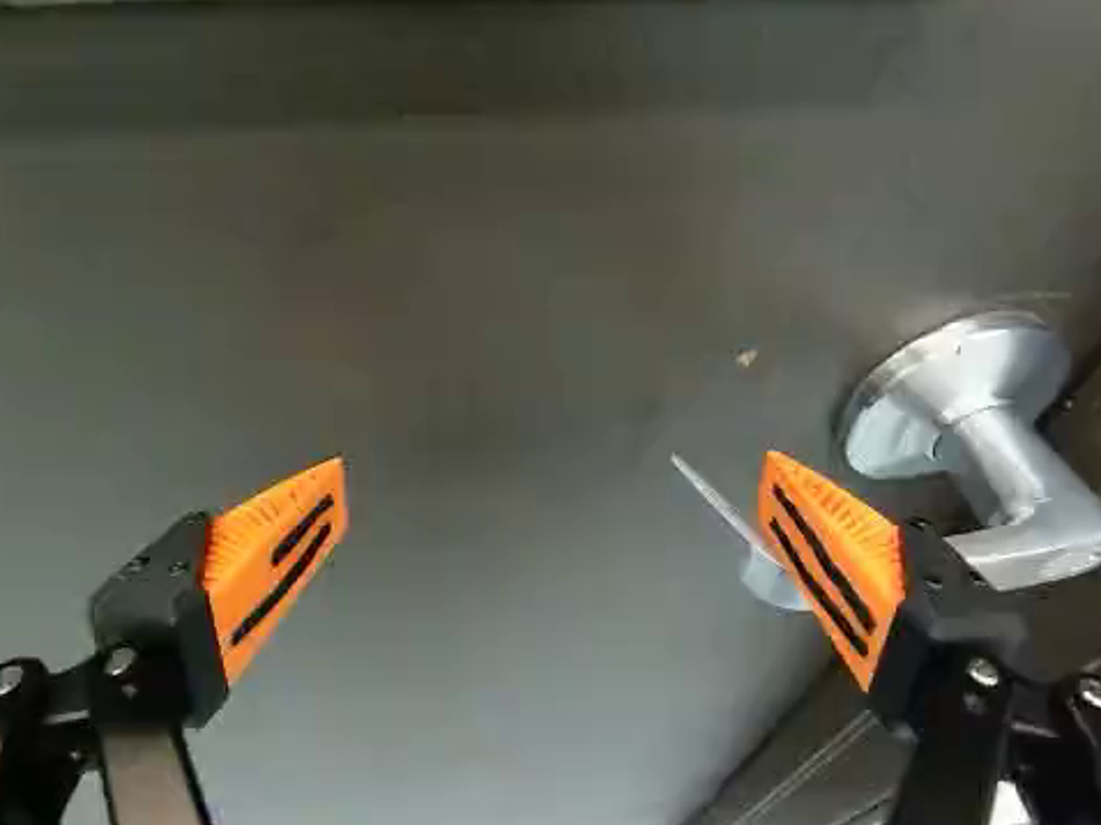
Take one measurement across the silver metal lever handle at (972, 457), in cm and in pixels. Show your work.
True span ≈ 8.6 cm
Opposite edges: (930, 330), (1017, 588)
Apparent span = √((1017 - 930)² + (588 - 330)²) = 272 px
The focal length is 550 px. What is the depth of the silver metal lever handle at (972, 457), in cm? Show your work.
Distance from the camera = focal length · true span / apparent span = 550 · 8.6 / 272 = 17.4 cm
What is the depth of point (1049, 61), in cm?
14.0
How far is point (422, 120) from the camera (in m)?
0.131
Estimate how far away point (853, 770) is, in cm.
40.3
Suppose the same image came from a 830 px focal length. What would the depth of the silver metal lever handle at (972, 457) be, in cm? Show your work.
Distance from the camera = focal length · true span / apparent span = 830 · 8.6 / 272 = 26.2 cm
